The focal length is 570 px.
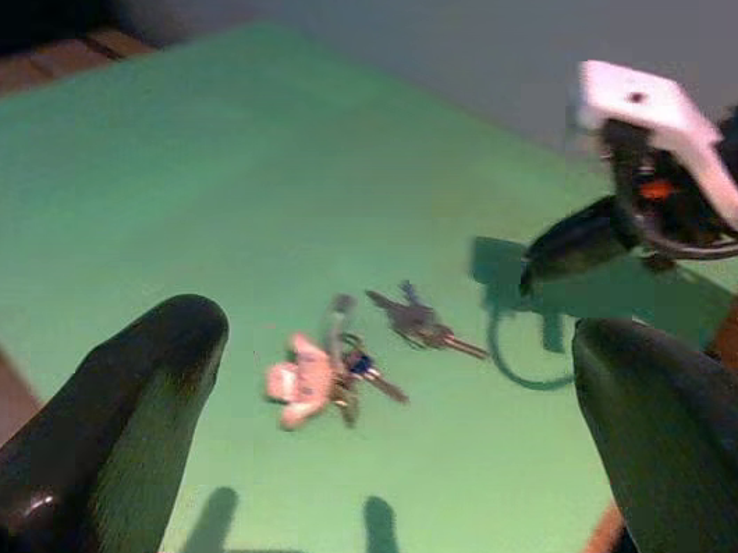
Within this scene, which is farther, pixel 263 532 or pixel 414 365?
pixel 414 365

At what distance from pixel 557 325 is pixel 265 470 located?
202mm

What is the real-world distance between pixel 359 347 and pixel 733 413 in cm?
26.8

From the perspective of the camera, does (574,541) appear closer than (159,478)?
No

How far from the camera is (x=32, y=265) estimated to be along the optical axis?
1.178 ft

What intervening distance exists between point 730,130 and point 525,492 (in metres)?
0.19

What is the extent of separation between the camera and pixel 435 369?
0.33 m

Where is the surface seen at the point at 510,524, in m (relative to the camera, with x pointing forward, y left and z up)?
(0.275, -0.068, -0.120)

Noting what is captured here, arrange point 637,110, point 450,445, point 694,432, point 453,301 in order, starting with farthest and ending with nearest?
1. point 453,301
2. point 450,445
3. point 637,110
4. point 694,432

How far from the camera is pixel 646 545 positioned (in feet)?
0.27

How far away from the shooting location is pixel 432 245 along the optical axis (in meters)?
0.40

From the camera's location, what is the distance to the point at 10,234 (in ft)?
1.24

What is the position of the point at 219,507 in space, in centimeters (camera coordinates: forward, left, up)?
(26.2, 7.0, -10.8)

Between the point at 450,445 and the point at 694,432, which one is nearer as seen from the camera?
the point at 694,432

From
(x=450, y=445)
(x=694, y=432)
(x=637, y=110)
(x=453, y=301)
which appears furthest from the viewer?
(x=453, y=301)

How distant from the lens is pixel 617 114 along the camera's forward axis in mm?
242

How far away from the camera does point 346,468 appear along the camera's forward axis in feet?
0.93

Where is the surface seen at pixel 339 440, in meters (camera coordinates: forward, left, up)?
(0.292, 0.016, -0.085)

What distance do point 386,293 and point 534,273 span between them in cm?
9.1

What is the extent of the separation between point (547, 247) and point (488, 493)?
0.14 m

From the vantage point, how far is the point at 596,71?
0.26 m

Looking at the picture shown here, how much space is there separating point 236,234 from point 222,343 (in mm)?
302

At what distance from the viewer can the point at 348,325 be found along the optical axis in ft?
1.13
